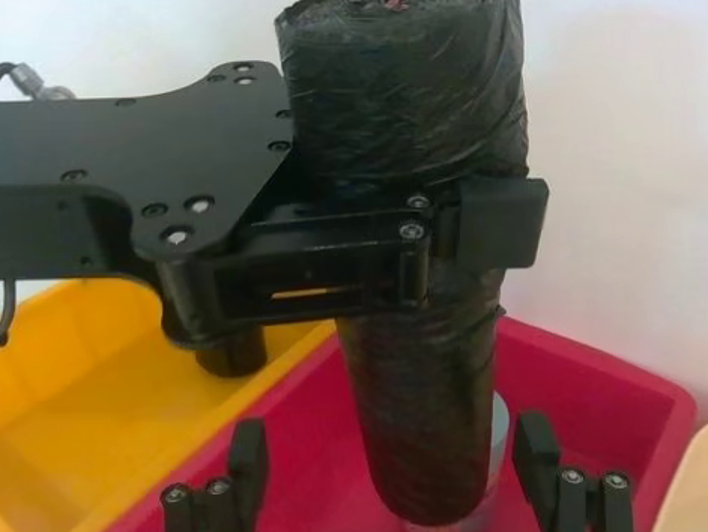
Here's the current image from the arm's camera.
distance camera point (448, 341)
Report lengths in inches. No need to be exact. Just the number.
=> 6
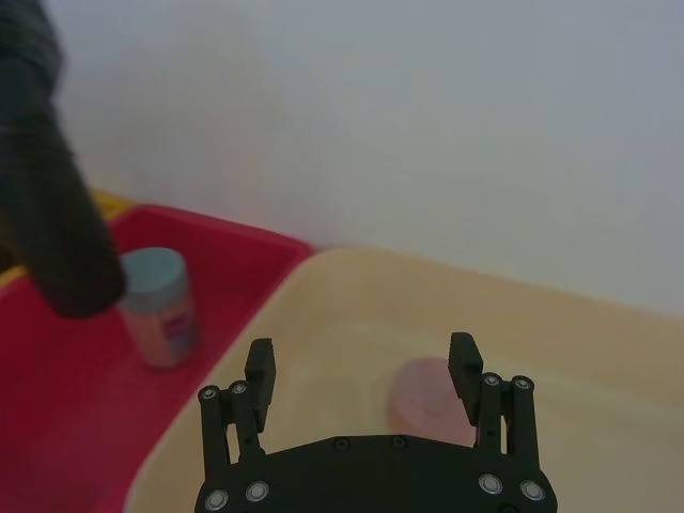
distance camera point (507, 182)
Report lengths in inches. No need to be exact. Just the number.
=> 10
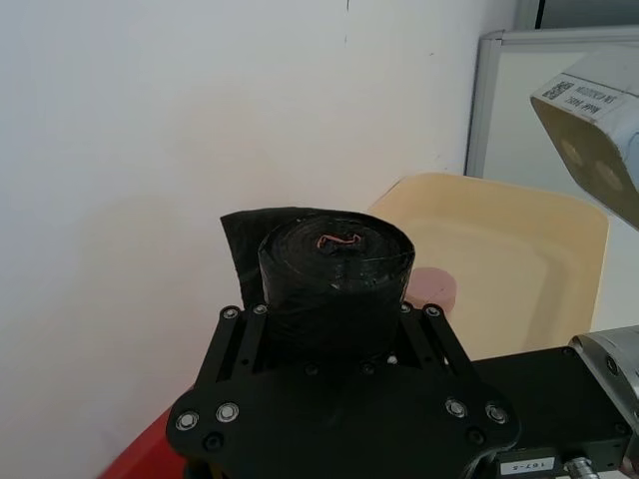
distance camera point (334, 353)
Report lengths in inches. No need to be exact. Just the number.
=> 5
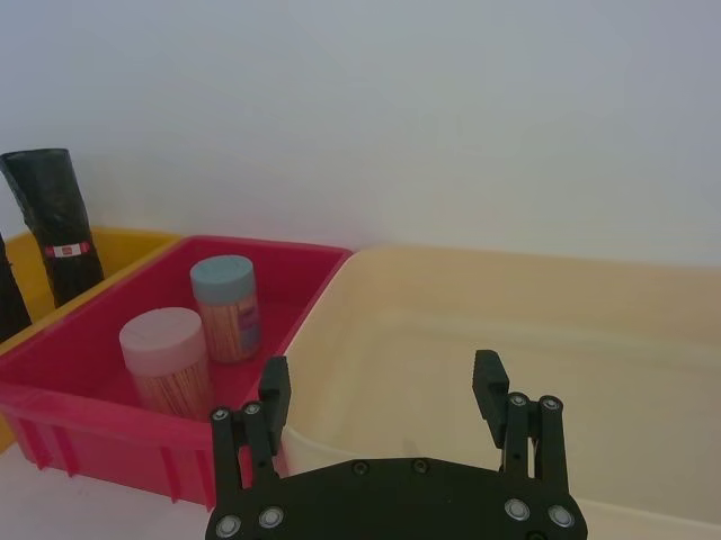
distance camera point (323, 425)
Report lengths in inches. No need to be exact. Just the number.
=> 12
